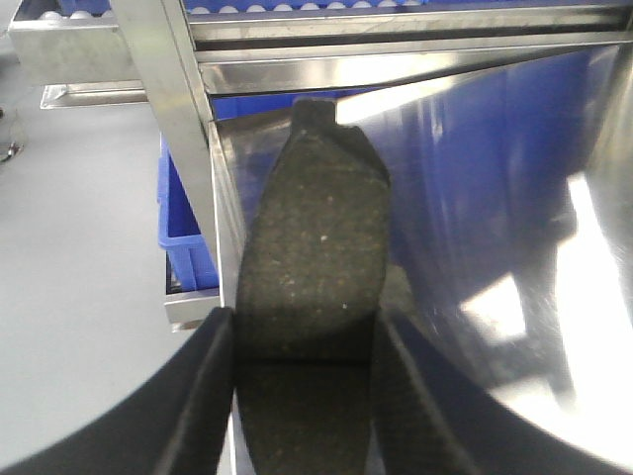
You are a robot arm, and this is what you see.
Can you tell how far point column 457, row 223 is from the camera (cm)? 44.2 centimetres
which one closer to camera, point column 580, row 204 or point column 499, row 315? Point column 499, row 315
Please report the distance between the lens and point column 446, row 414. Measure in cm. 7.2 centimetres
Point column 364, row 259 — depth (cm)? 11.7 centimetres
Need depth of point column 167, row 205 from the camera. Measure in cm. 89.5 centimetres
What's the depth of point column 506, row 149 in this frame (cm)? 50.5 centimetres
